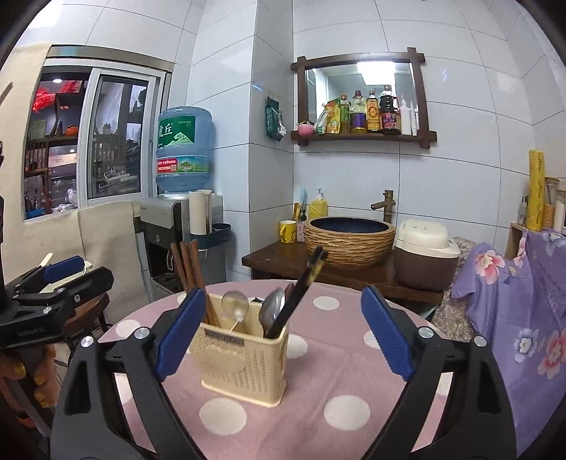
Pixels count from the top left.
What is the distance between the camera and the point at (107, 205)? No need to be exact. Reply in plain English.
Seen from the camera, the point at (107, 205) lies at a depth of 0.76 m.
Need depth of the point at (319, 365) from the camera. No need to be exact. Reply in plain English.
The distance from the camera to the point at (319, 365) comes out to 0.33 m.
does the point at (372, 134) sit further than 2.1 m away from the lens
No.
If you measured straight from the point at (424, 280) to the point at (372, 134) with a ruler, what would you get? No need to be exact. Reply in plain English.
The actual distance between the point at (424, 280) and the point at (372, 134) is close to 0.69 m.
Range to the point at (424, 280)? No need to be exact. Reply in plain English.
The distance from the camera to the point at (424, 280) is 0.55 m.
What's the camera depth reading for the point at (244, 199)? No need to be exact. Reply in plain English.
The point at (244, 199) lies at roughly 0.93 m from the camera.
